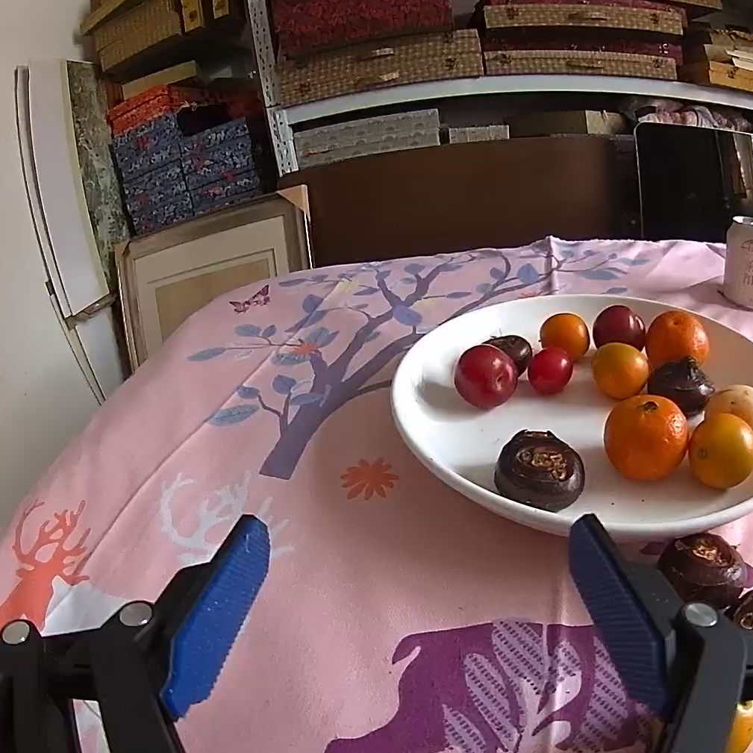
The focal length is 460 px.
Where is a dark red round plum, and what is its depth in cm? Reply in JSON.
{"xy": [483, 378], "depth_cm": 26.6}
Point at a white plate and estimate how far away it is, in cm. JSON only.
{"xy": [459, 439], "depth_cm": 26.0}
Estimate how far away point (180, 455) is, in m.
0.291
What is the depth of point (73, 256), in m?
1.024
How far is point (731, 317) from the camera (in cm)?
36.5
